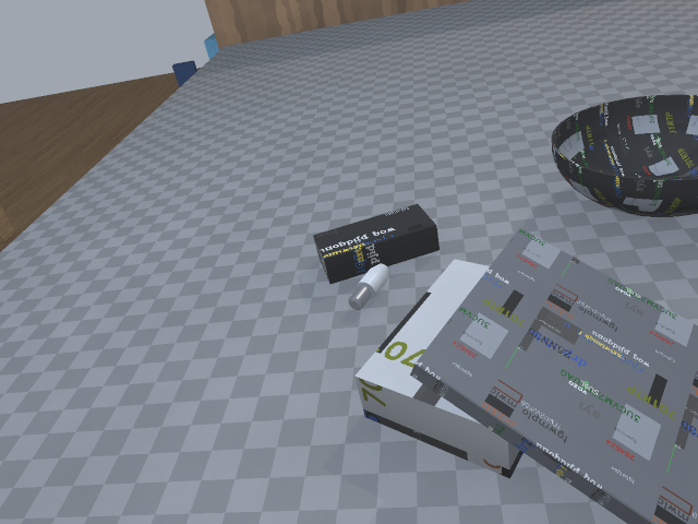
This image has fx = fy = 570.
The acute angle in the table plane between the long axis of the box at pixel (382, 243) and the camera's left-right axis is 15 degrees.
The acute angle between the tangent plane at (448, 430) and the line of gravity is 0 degrees.
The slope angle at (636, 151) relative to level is 36 degrees.
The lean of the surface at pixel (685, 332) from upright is 66 degrees.
